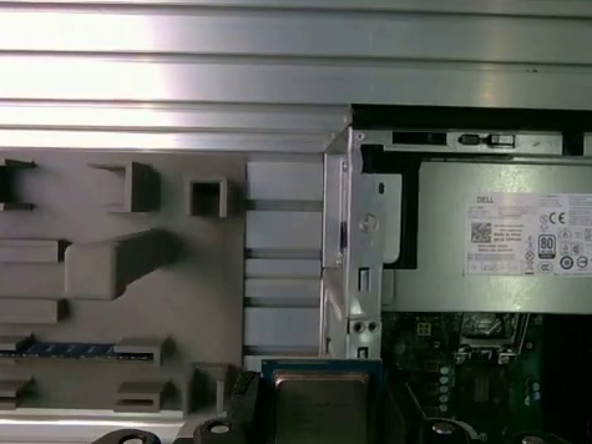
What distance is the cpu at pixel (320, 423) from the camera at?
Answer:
Roughly 15.3cm.
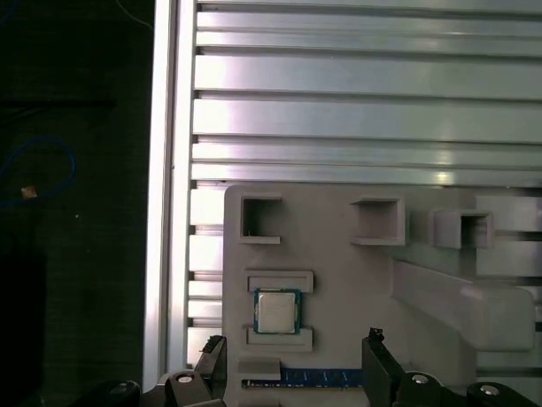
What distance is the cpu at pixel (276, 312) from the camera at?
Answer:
Roughly 28.3cm.
